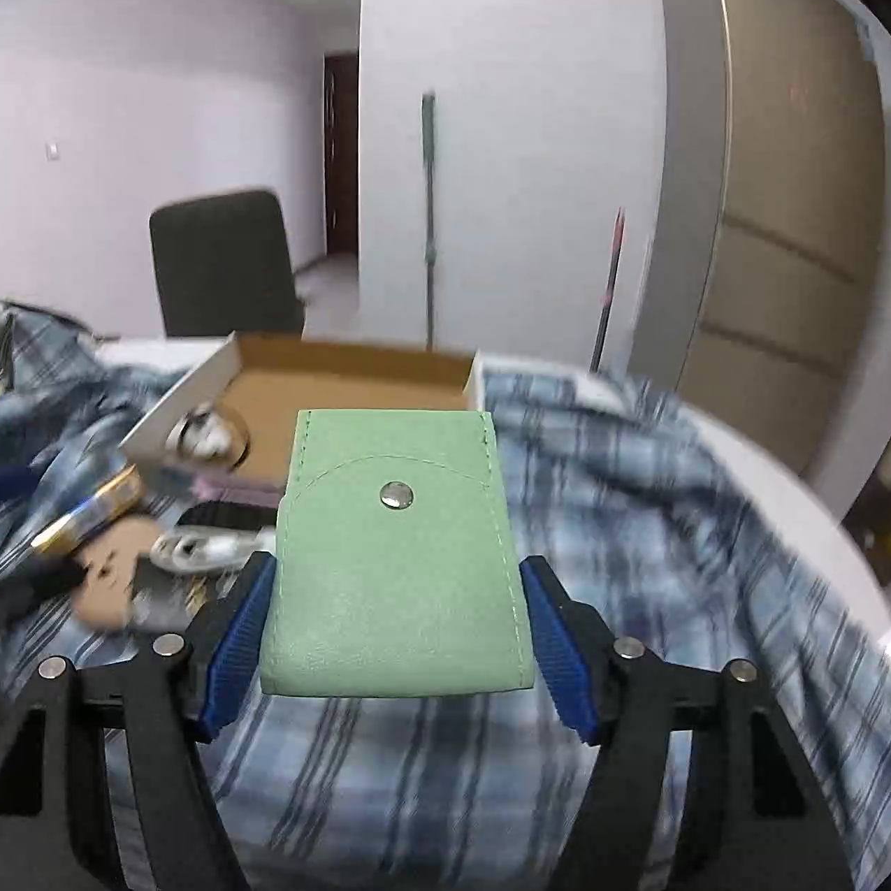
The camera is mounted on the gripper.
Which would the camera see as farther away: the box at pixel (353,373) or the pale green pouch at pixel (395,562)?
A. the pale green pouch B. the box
B
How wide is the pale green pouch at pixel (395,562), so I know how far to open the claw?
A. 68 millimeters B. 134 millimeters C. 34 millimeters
A
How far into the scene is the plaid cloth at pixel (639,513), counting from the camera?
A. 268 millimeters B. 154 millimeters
A
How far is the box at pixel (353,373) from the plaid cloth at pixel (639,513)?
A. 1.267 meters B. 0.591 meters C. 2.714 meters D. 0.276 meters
D
